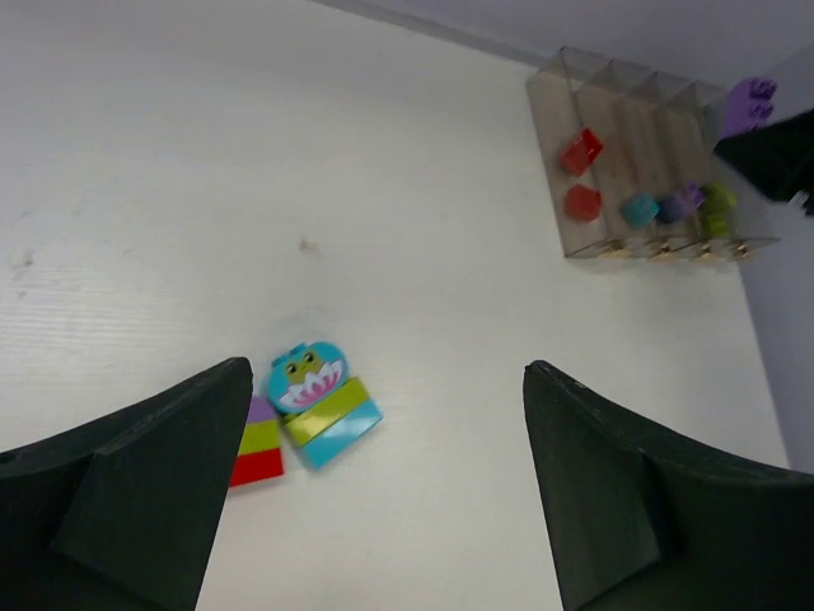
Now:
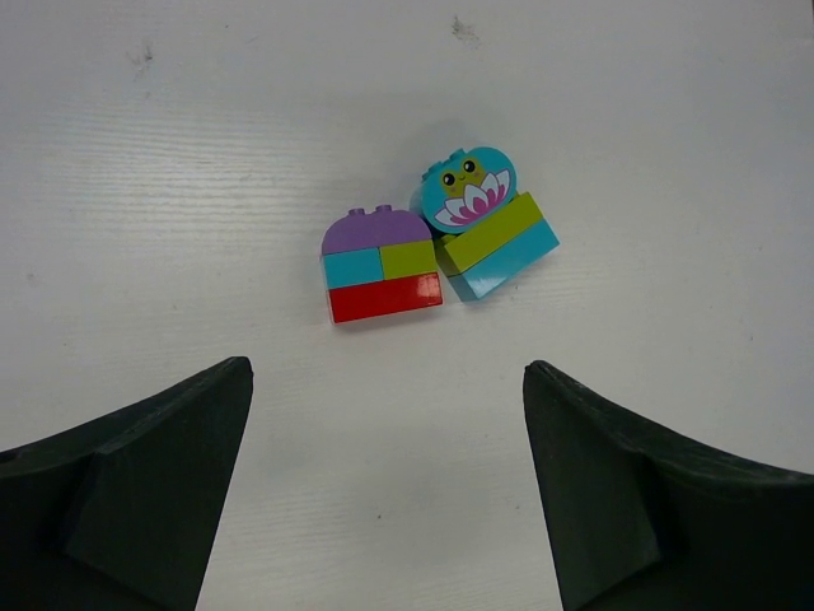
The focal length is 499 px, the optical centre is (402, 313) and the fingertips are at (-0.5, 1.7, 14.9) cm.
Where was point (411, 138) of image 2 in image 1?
[263, 331]
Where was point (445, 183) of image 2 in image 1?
[289, 372]
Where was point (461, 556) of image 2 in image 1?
out of view
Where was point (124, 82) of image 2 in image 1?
[0, 283]
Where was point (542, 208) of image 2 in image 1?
[369, 389]
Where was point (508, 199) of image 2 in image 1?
[341, 382]
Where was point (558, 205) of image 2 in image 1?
[382, 387]
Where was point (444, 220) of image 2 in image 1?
[287, 403]
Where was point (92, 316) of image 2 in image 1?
out of view
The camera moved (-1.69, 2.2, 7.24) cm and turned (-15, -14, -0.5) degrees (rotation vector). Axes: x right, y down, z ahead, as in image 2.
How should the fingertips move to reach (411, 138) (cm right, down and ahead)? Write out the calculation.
Same point in image 1: (263, 331)
Lens distortion: small
With the camera's turn undone = (263, 331) rotated by (15, 14, 0.5) degrees = (388, 199)
Parallax in y = 199 - 138 = 61 px
Pixels from centre = 199 - 313 = -114 px
Depth = (focal length · move down - pixels from centre · move ahead) / parallax = (499 · 2.2 - (-114) · 7.24) / 61 = (1097.8 - (-825.36)) / 61 = 1923.16 / 61 = 31.5 cm
Right of the camera = (x - centre x) · depth / focal length = (411 - 402) · 31.5 / 499 = 0.6 cm
Down from the camera = (y - centre y) · depth / focal length = (138 - 313) · 31.5 / 499 = -11.0 cm
Offset = (right, down, depth) - fingertips = (0.6, -11.0, 31.5) - (-0.5, 1.7, 14.9) = (1.1, -12.7, 16.6) cm
Between the fingers? no
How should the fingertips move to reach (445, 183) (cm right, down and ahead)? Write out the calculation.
Same point in image 1: (289, 372)
Lens distortion: small
With the camera's turn undone = (289, 372) rotated by (15, 14, 0.5) degrees = (413, 240)
Parallax in y = 240 - 183 = 57 px
Pixels from centre = 240 - 313 = -73 px
Depth = (focal length · move down - pixels from centre · move ahead) / parallax = (499 · 2.2 - (-73) · 7.24) / 57 = (1097.8 - (-528.52)) / 57 = 1626.32 / 57 = 28.5 cm
Right of the camera = (x - centre x) · depth / focal length = (445 - 402) · 28.5 / 499 = 2.5 cm
Down from the camera = (y - centre y) · depth / focal length = (183 - 313) · 28.5 / 499 = -7.4 cm
Offset = (right, down, depth) - fingertips = (2.5, -7.4, 28.5) - (-0.5, 1.7, 14.9) = (3.0, -9.1, 13.6) cm
Between the fingers? no
